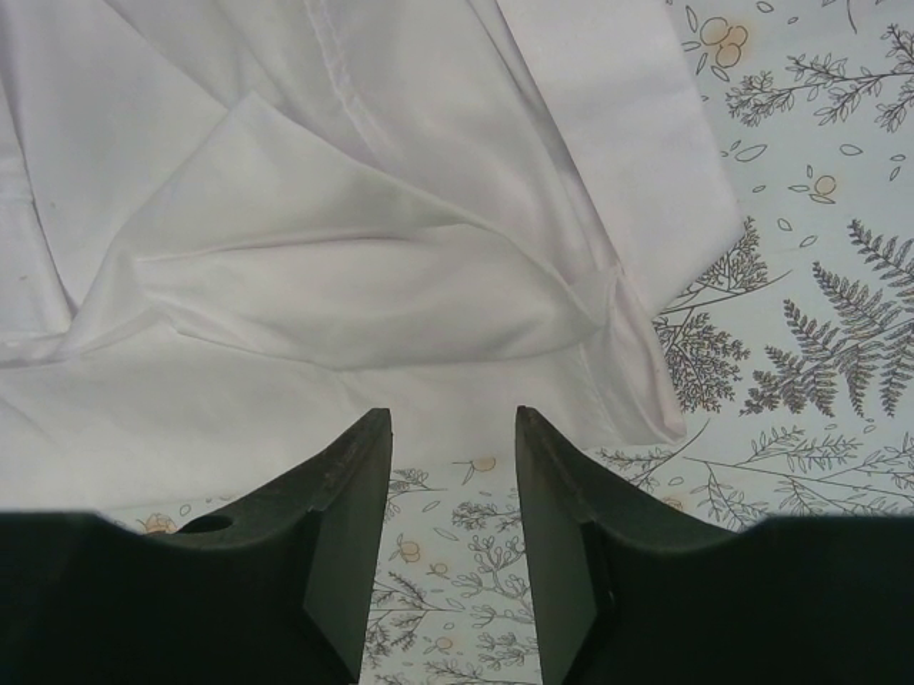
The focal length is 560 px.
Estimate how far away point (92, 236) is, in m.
0.237
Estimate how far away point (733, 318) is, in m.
0.234
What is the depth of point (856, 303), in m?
0.228
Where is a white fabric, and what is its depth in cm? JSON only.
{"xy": [319, 214], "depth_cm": 22.6}
